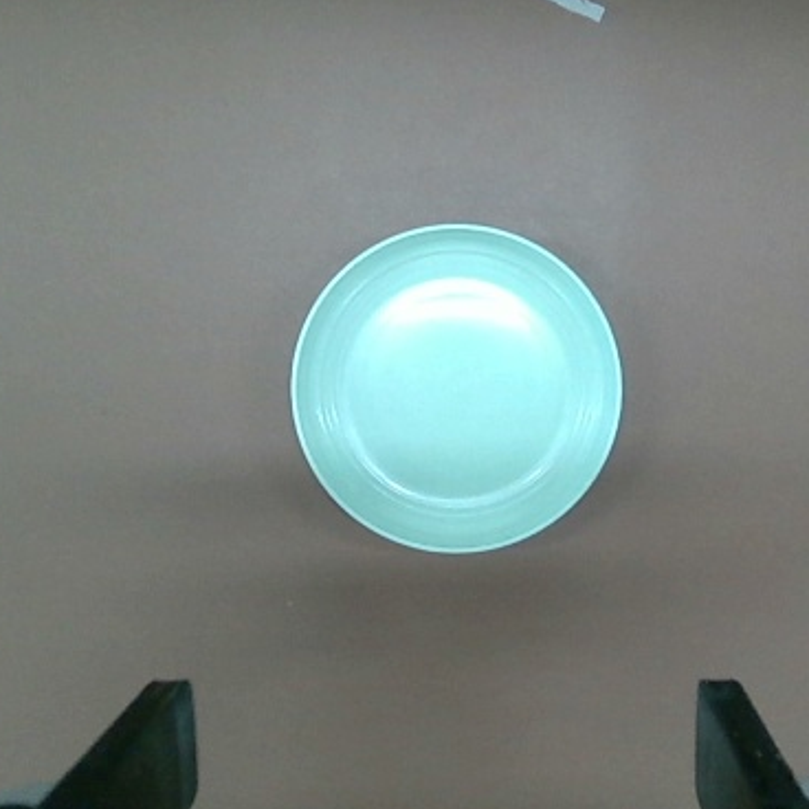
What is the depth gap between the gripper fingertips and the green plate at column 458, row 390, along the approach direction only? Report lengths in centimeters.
36.7 centimetres
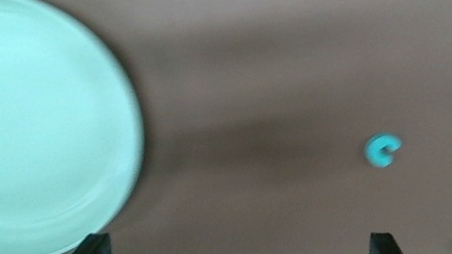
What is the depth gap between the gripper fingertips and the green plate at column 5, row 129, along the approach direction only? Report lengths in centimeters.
15.4 centimetres
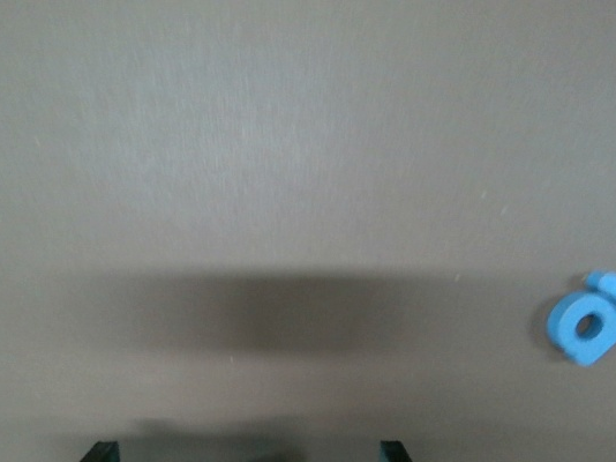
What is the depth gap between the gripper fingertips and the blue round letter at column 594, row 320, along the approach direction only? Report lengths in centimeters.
0.9 centimetres
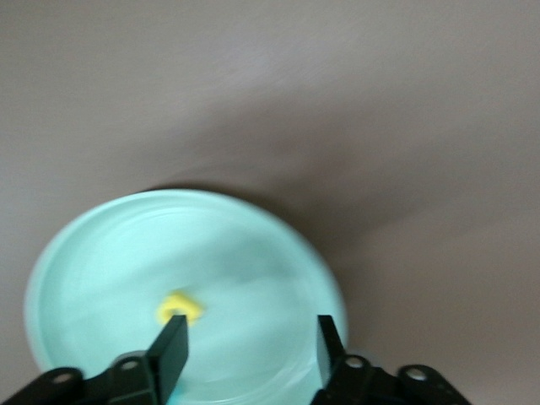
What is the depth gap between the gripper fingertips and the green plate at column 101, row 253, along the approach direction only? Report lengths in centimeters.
4.0 centimetres
